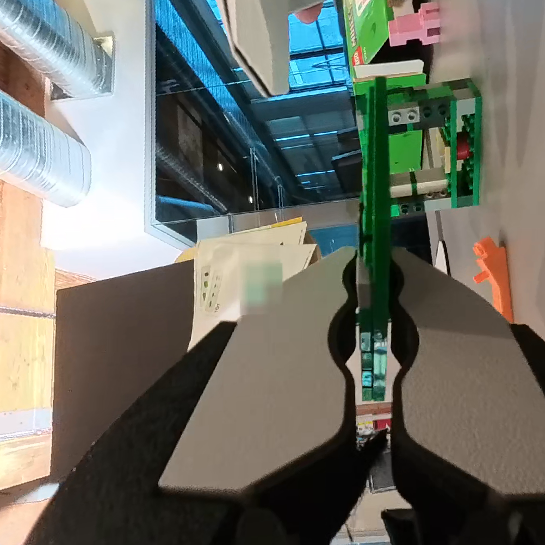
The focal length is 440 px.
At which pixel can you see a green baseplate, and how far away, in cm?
(374,191), 9.6 cm

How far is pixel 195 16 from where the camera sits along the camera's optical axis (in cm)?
494.6

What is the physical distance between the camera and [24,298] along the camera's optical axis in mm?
3341

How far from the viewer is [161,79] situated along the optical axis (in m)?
4.664

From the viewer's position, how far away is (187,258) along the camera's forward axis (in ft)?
2.117

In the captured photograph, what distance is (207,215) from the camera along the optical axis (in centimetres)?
460.6

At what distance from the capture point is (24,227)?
3454 mm

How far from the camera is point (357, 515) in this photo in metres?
3.344

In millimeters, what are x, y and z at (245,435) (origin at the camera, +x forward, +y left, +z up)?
(73, 3, -27)

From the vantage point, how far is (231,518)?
0.063 metres

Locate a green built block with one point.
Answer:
(435, 151)

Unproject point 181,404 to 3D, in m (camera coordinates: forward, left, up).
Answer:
(0.081, 0.014, -0.023)
